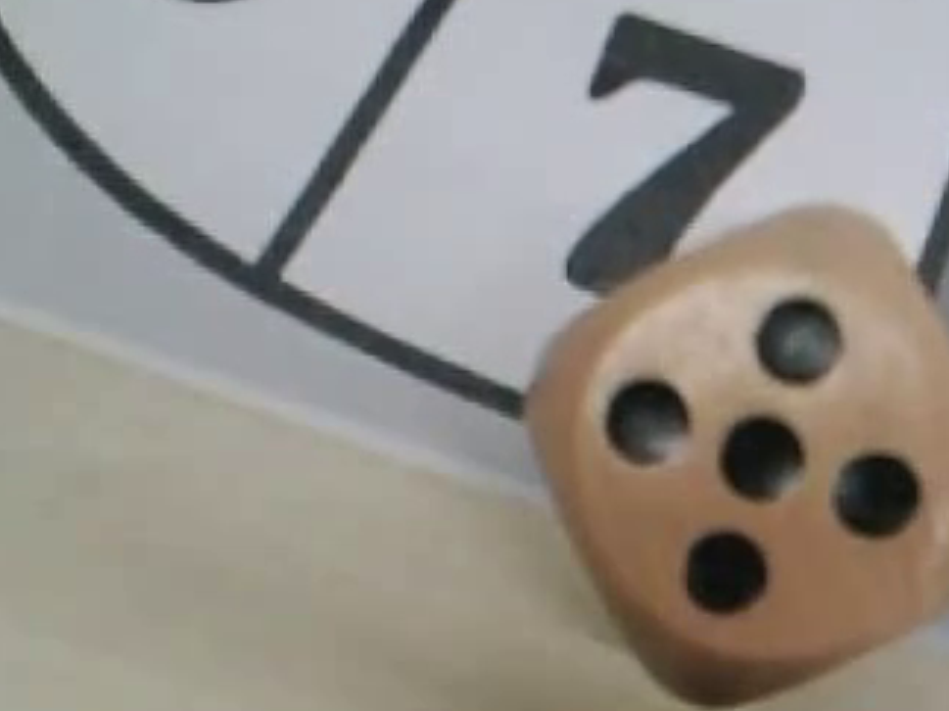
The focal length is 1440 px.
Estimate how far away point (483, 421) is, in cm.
12.5
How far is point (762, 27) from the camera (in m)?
0.122
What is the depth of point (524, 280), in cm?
12.5
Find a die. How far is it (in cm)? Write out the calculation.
Position in the image: (777, 465)
Edges: (673, 260), (866, 647)
Size in pixels = √((866 − 673)² + (647 − 260)²) = 432 px
Actual size ≈ 2.9 cm
Distance = focal length × actual size / size in pixels = 1440 × 2.9 / 432 = 9.7 cm
